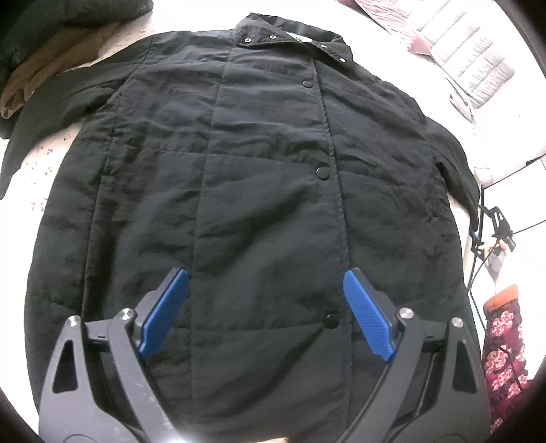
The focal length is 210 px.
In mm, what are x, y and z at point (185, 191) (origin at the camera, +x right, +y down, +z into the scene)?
(-74, -25, 182)

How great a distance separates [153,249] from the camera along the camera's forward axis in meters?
0.156

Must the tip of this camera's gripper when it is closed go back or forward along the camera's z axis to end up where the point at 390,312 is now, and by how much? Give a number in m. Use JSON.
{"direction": "back", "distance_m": 0.059}

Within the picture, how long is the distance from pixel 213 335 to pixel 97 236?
131 mm

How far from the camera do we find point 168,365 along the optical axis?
12.2cm

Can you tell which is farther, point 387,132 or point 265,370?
point 387,132

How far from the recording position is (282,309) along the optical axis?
16.5cm

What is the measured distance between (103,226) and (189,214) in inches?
3.31

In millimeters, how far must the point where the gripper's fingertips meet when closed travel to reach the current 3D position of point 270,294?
48

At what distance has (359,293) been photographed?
93mm

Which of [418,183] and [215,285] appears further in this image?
[418,183]

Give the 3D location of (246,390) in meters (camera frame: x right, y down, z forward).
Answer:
(-0.016, 0.140, 0.128)

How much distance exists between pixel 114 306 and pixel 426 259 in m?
0.369

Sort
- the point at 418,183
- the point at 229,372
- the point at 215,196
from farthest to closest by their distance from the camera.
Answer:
the point at 418,183, the point at 215,196, the point at 229,372

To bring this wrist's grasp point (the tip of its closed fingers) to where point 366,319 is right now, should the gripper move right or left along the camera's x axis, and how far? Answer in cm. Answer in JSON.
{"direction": "right", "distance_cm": 4.7}

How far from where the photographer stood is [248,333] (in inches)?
5.97

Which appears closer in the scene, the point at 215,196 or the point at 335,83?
the point at 215,196

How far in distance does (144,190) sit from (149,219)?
31mm

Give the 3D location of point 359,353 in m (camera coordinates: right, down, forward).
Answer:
(0.095, 0.138, 0.166)

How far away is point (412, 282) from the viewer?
0.706ft

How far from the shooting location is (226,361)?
5.40 inches

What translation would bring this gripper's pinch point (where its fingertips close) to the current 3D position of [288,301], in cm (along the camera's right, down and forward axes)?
(2.0, 3.7, 3.9)

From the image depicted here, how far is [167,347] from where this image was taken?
0.129 metres

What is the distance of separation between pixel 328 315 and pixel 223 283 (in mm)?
99

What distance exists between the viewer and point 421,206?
26.1cm

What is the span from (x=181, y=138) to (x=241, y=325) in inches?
7.43

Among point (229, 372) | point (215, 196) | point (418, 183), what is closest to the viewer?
point (229, 372)
